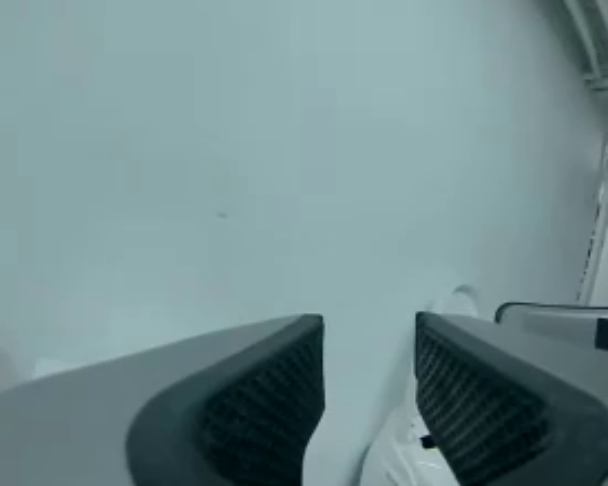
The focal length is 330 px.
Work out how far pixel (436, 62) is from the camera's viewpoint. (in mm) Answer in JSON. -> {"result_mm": 949}
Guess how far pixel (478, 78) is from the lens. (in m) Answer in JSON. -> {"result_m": 1.075}
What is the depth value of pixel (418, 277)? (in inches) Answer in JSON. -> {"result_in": 45.2}
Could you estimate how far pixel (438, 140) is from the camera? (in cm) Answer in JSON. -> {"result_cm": 103.8}
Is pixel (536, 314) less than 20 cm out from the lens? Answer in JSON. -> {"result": true}
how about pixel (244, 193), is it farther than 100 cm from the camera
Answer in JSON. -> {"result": false}
